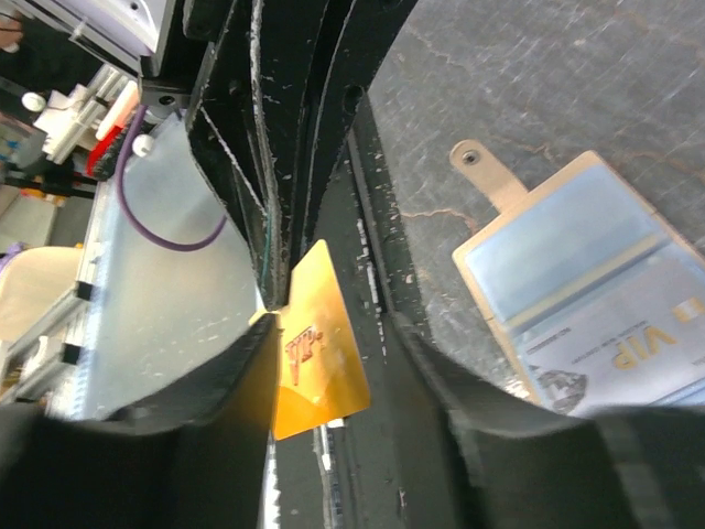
[request] Is distance camera to the point at (224,288) smaller than 0.4 m? Return a boolean.
[reply] false
[request] in the picture how much farther away the point at (375,273) is than the point at (562,298)
Measure in metres. Number only.
[reply] 0.106
[request] For this image, is the camera closer to the point at (161,385) or not, when compared with the point at (332,138)? Return a boolean.
[reply] false
